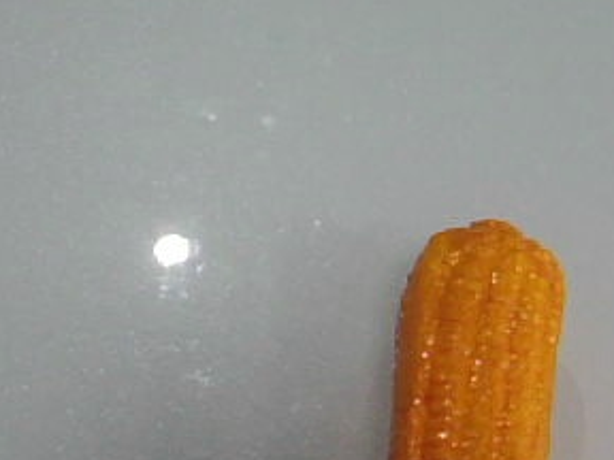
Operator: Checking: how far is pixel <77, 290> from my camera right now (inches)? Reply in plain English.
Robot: In camera coordinates, pixel <77, 290> has a depth of 13.0 in.
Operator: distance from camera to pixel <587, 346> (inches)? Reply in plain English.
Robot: From the viewpoint of this photo, pixel <587, 346> is 12.4 in away.
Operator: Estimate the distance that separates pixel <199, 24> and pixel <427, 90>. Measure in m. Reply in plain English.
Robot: Measured point to point, pixel <199, 24> and pixel <427, 90> are 0.086 m apart.
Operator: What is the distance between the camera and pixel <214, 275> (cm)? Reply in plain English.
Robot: The camera is separated from pixel <214, 275> by 33.2 cm.
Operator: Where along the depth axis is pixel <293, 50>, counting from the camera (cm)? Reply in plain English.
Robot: The distance from the camera to pixel <293, 50> is 38.1 cm.
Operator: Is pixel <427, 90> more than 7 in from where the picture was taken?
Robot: yes
